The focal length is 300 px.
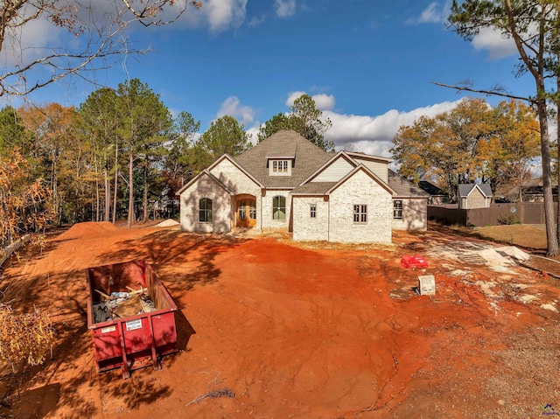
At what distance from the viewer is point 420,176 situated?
148 ft

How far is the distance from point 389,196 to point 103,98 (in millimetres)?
29775

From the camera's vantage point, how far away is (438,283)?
1267 centimetres

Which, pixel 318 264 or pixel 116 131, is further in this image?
pixel 116 131

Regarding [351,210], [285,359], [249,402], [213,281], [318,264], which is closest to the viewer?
[249,402]

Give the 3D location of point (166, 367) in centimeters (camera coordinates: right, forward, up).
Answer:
(-286, 751, -400)

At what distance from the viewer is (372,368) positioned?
744 centimetres

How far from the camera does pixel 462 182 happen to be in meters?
48.7

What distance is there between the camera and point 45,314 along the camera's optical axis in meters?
4.20

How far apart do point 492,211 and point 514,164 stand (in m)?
16.3

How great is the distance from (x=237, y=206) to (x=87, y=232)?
13.5m

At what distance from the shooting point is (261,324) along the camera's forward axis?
971 cm

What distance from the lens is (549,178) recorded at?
15.8 metres

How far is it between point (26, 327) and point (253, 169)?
23.4 metres

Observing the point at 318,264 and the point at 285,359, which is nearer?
the point at 285,359

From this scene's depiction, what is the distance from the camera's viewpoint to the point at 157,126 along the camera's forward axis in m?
32.9

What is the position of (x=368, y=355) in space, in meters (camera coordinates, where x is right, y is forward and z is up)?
(2.38, 7.96, -3.91)

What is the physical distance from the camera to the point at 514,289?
11789 mm

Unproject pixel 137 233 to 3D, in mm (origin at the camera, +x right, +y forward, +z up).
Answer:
(-11536, 24156, -1988)

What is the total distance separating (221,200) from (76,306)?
1372 cm

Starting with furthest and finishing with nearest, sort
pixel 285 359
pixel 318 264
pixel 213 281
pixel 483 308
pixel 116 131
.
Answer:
pixel 116 131
pixel 318 264
pixel 213 281
pixel 483 308
pixel 285 359

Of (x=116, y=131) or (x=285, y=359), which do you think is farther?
(x=116, y=131)

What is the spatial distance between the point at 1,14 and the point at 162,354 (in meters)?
7.91
